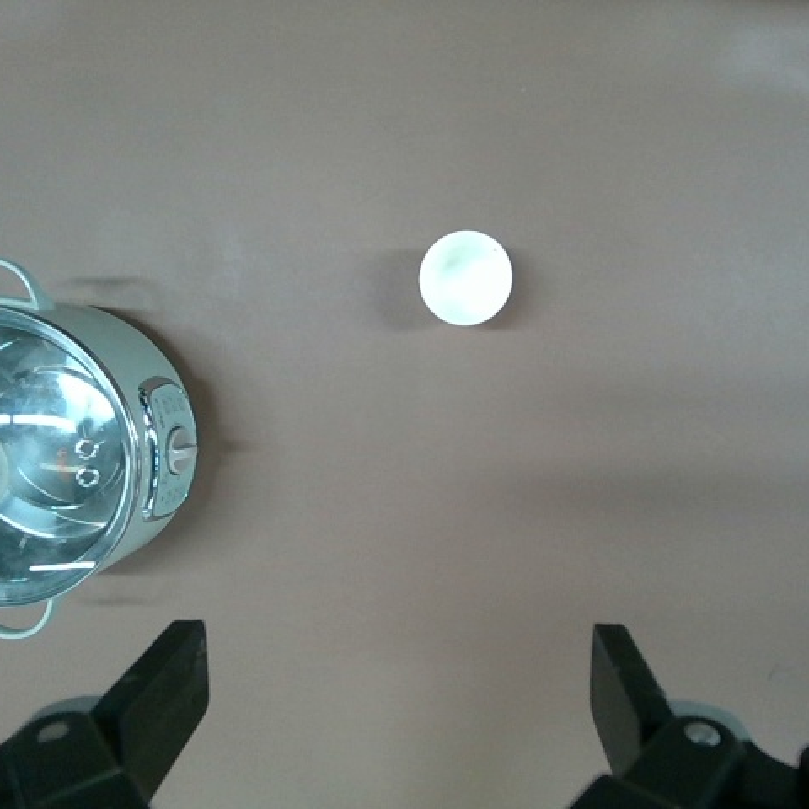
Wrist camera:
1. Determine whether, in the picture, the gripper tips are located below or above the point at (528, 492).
below
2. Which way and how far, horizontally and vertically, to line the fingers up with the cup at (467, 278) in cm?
3.4 cm right, 14.2 cm up
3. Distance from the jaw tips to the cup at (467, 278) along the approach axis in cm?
42.5 cm
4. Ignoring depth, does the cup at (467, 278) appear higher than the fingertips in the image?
yes
